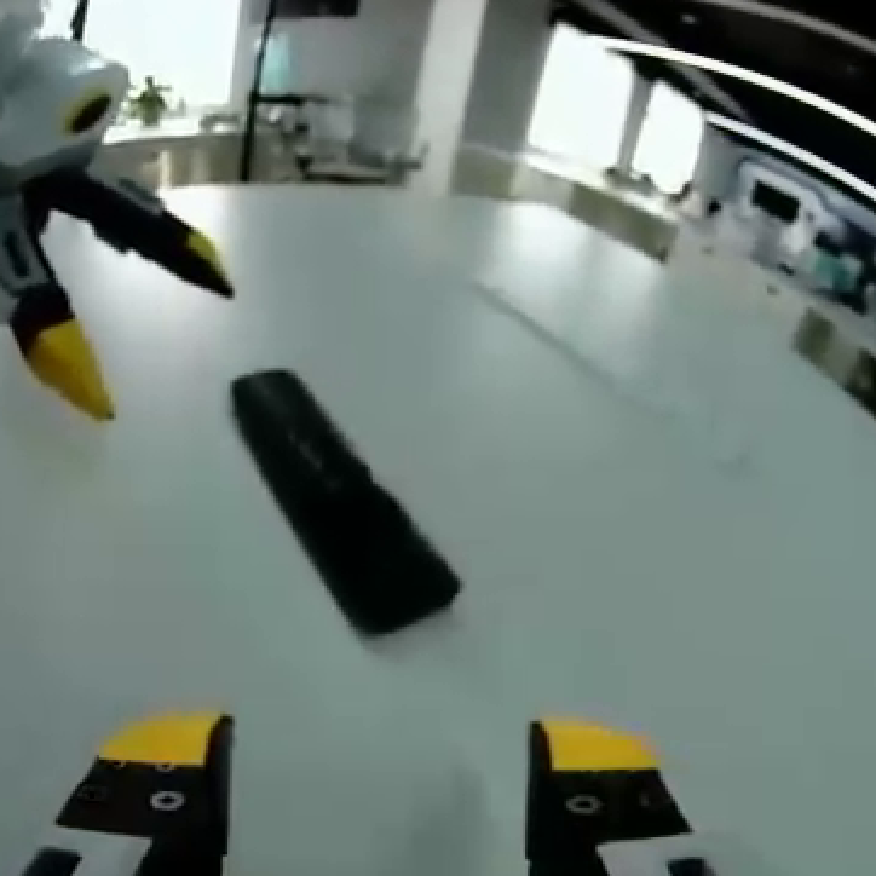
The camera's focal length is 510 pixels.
If the long black remote control were picked up and set down at the potted green plant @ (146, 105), it would have traveled across the image to the left.
the long black remote control is the destination; in depth from the camera, the potted green plant goes closer
In image terms, the vertical direction the long black remote control must move to reach the potted green plant is up.
